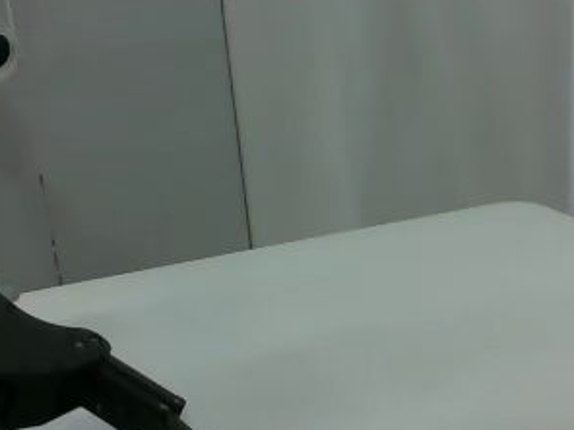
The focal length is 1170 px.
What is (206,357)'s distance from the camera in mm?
658

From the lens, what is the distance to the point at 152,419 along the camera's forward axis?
421 millimetres

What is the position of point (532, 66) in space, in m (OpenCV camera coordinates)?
(0.228, -0.138, 1.102)

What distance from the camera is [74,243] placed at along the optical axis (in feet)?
6.063

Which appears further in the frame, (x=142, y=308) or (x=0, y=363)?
(x=142, y=308)

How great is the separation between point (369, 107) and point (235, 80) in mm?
460

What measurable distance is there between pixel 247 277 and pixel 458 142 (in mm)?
524

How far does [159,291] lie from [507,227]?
0.846 ft

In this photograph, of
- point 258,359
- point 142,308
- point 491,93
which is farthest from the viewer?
point 491,93

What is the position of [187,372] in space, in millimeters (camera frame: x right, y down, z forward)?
(-55, 87, 642)

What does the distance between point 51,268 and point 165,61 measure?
1.208ft

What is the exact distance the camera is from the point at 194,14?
1.778 meters

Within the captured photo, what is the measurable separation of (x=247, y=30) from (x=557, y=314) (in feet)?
3.790

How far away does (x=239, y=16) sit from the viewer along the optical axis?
1791mm

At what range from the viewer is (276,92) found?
5.583 feet

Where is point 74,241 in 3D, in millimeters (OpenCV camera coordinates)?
(-332, 42, 1847)

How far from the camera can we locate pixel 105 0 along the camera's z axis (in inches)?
68.82

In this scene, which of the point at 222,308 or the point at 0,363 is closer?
the point at 0,363

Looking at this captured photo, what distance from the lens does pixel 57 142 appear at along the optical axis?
179.6cm

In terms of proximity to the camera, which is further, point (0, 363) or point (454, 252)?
point (454, 252)

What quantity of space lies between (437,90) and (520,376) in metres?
0.704

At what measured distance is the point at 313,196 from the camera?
5.390 feet

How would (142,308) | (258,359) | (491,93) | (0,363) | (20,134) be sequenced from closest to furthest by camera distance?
(0,363)
(258,359)
(142,308)
(491,93)
(20,134)
